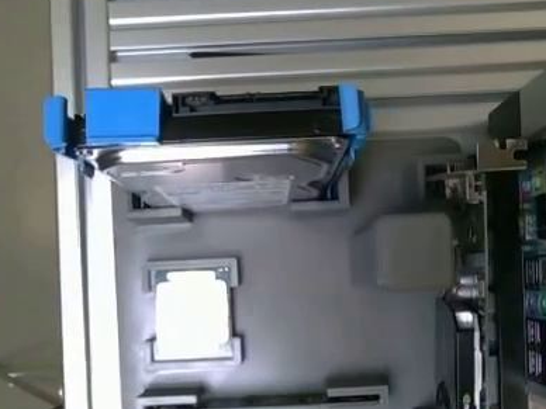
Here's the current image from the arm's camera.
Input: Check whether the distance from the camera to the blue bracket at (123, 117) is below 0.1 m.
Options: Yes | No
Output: No
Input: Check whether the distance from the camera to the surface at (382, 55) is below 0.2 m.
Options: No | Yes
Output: No
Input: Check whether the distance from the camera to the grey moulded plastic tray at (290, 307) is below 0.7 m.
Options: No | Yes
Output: Yes
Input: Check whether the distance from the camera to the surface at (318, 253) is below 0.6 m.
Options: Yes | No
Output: Yes
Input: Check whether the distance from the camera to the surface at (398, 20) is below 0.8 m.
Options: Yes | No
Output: Yes
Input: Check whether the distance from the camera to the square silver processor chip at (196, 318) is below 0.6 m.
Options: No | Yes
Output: Yes
